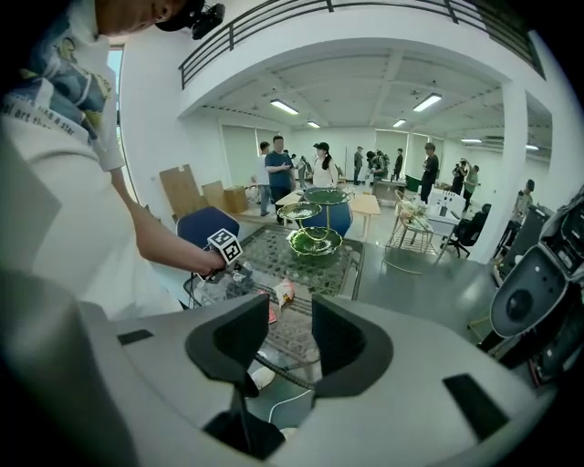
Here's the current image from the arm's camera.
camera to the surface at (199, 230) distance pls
0.80 m.
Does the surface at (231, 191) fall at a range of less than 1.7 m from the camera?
No.
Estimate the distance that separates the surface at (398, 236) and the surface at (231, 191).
3.87 m.
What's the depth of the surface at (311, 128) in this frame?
4.99 m.
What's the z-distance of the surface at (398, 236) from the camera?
1.84 m.
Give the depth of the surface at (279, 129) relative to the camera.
5.39 m.
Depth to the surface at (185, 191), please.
2.49 m.
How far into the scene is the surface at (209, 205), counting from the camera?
3.20 m.
